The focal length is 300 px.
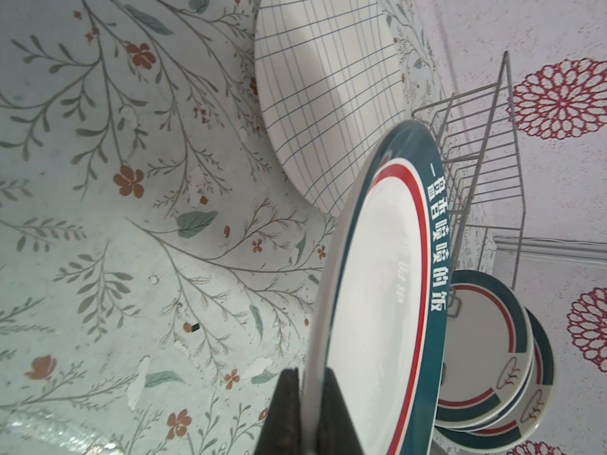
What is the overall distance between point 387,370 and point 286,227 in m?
0.142

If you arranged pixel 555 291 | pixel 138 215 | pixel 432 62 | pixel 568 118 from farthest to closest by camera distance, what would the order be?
1. pixel 555 291
2. pixel 568 118
3. pixel 432 62
4. pixel 138 215

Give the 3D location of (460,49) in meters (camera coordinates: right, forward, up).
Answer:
(0.283, 0.526, 0.302)

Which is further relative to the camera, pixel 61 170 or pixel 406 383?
pixel 406 383

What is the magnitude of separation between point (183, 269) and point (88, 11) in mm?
156

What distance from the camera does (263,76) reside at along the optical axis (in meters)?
0.245

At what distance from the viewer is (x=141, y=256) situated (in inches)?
7.78

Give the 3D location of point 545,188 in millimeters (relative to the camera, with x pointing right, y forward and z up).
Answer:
(574, 704, 88)

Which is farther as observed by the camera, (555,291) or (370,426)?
(555,291)

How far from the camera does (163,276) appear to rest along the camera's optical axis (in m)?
0.208

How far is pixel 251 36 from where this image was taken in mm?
247

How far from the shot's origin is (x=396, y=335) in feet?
0.682

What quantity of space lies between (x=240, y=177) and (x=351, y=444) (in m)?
0.209

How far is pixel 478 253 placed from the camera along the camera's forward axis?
2.482 ft

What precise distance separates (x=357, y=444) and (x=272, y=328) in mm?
223

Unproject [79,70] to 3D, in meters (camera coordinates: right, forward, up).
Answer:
(-0.126, 0.167, 0.083)

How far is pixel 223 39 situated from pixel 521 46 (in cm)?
51.6

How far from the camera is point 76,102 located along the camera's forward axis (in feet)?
0.549

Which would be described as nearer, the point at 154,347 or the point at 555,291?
the point at 154,347

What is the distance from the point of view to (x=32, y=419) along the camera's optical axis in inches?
6.51

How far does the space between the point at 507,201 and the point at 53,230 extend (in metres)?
0.925

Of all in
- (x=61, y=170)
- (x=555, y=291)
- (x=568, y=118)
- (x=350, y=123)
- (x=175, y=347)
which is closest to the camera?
(x=61, y=170)

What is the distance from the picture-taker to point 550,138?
23.50 inches
